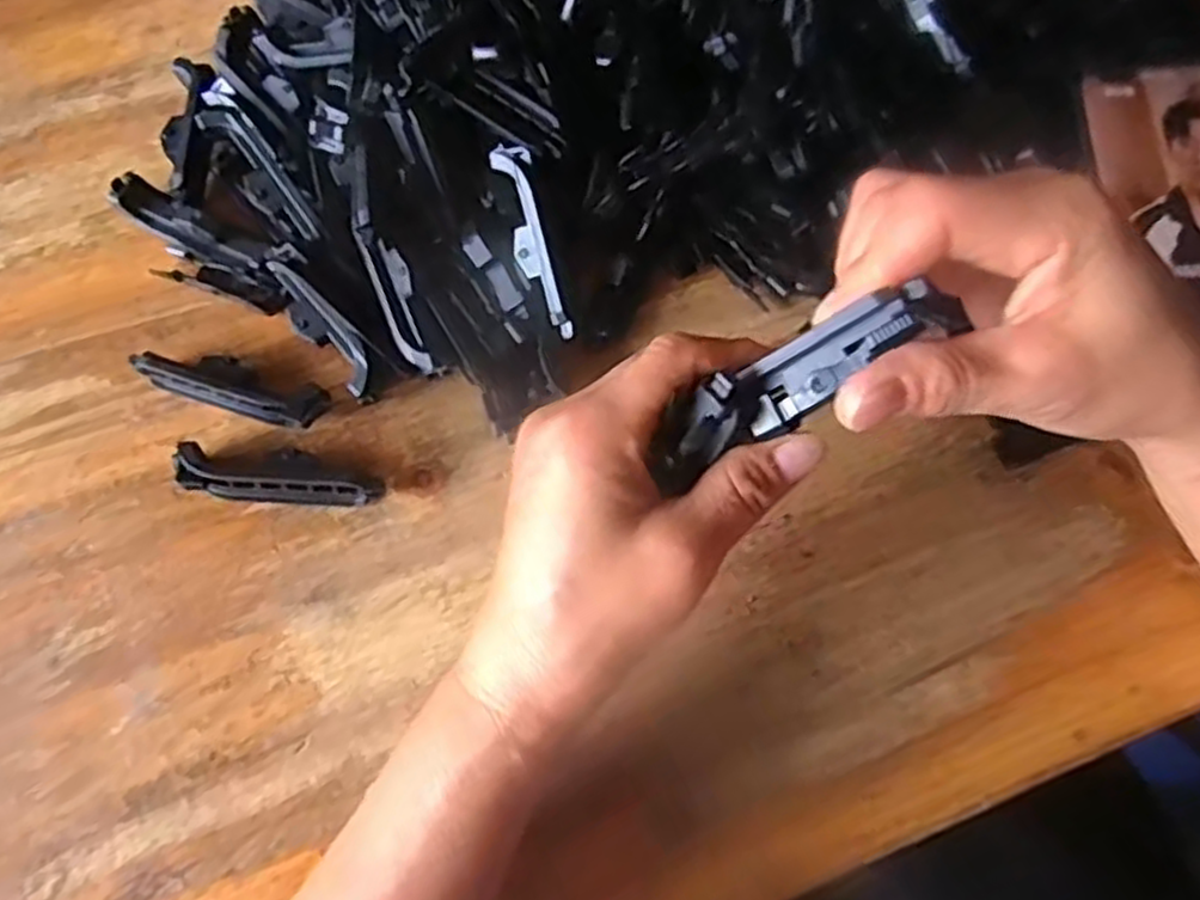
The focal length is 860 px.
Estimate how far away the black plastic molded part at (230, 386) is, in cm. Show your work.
Edges: (132, 355), (322, 415)
Real size ≈ 7.6 cm
Size in pixels = √((322 − 132)² + (415 − 355)²) = 199 px
Depth = focal length × real size ÷ size in pixels = 860 × 7.6 ÷ 199 = 32.8 cm
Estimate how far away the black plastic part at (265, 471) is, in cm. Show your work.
Edges: (173, 468), (383, 483)
Real size ≈ 7.7 cm
Size in pixels = √((383 − 173)² + (483 − 468)²) = 211 px
Depth = focal length × real size ÷ size in pixels = 860 × 7.7 ÷ 211 = 31.4 cm
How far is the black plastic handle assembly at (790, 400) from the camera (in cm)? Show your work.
Edges: (651, 467), (951, 296)
Real size ≈ 9.4 cm
Size in pixels = √((951 − 651)² + (467 − 296)²) = 345 px
Depth = focal length × real size ÷ size in pixels = 860 × 9.4 ÷ 345 = 23.4 cm
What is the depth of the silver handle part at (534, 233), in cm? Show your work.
Edges: (514, 145), (564, 341)
Real size ≈ 7.7 cm
Size in pixels = √((564 − 514)² + (341 − 145)²) = 202 px
Depth = focal length × real size ÷ size in pixels = 860 × 7.7 ÷ 202 = 32.8 cm
